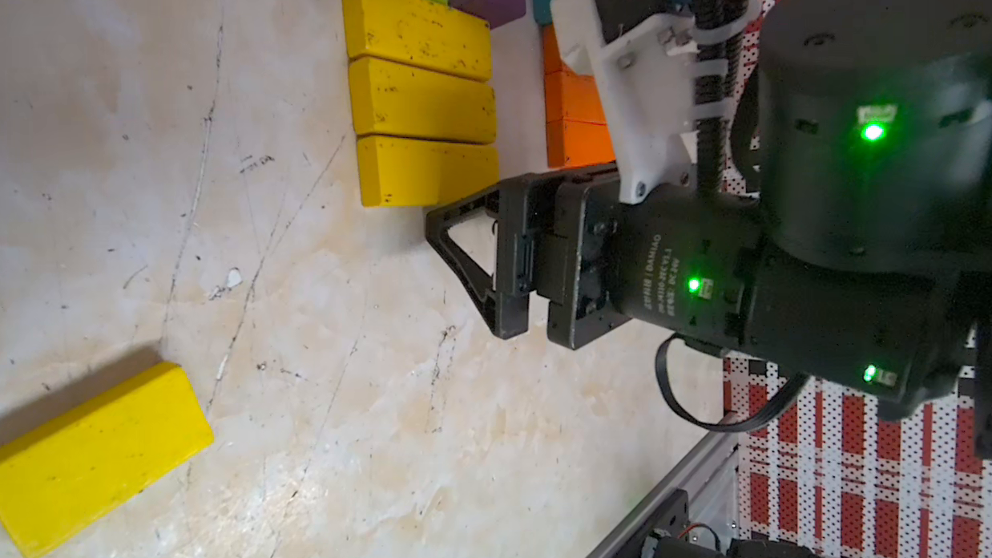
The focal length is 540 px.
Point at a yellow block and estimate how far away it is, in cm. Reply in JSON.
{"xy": [61, 475], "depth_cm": 16.2}
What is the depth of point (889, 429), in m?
0.613
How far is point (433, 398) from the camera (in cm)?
29.5
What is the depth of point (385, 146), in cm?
25.0
